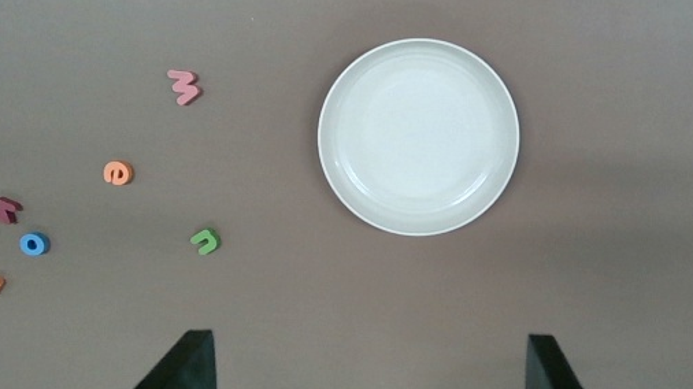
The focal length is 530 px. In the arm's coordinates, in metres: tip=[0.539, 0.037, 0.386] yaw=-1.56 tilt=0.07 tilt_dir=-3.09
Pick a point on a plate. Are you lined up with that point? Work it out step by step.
Plate: pixel (417, 122)
Going straight down, the gripper lands at: (394, 139)
Gap right in the picture ~ 0.023 m
Gap up in the picture ~ 0.018 m
Picture right, in the arm's axes = (cos(yaw), sin(yaw)) = (cos(-1.56), sin(-1.56)) = (0.011, -1.000)
Picture up, in the arm's axes = (-sin(yaw), cos(yaw)) = (1.000, 0.011)
Move = gap right * picture right + gap up * picture up = 0.023 * (0.011, -1.000) + 0.018 * (1.000, 0.011) = (0.018, -0.023) m
Goal = tip + move = (0.539, 0.037) + (0.018, -0.023) = (0.557, 0.014) m
Length of the move = sqrt(0.018**2 + (-0.023)**2) = 0.029 m
Lined up (within 0.02 m)? 0.029 >= 0.02, so no
